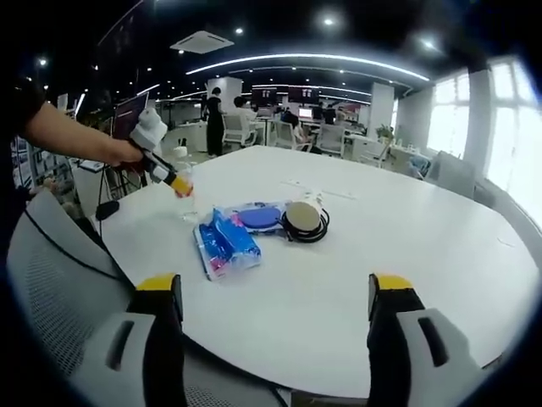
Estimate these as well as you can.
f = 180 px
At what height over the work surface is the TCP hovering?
The drop is 13 cm.
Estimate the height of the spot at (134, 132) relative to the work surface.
Its height is 23 cm.
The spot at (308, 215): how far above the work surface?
Its height is 6 cm.
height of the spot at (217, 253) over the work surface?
Its height is 2 cm.
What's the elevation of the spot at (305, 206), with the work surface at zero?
It's 8 cm up.
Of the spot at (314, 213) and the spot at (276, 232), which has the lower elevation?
It's the spot at (276, 232).
